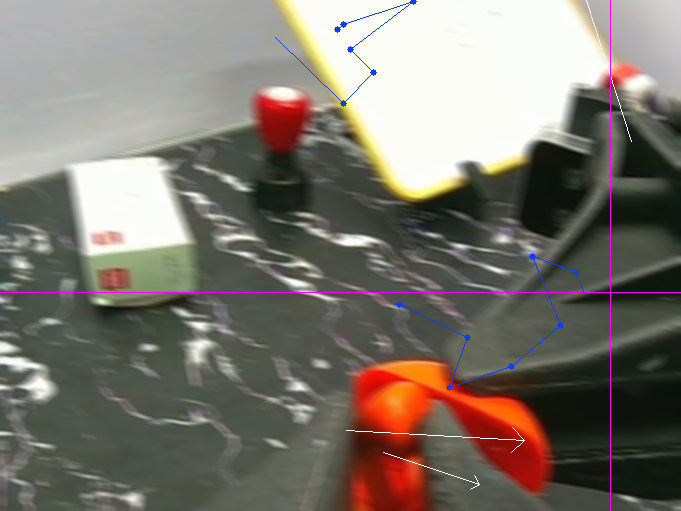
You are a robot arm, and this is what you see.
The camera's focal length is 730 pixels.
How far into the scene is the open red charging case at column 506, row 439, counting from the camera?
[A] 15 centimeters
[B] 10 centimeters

[A] 15 centimeters

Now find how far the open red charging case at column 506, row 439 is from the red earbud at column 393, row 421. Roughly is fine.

3 centimeters.

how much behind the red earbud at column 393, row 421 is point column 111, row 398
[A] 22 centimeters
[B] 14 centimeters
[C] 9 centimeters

[A] 22 centimeters

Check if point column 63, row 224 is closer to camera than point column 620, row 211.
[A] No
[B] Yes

[A] No

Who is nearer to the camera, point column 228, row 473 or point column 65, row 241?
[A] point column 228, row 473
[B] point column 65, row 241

[A] point column 228, row 473

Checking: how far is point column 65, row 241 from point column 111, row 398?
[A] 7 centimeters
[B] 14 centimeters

[B] 14 centimeters

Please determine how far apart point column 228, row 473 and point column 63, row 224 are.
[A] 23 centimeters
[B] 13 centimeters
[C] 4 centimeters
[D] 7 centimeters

[A] 23 centimeters

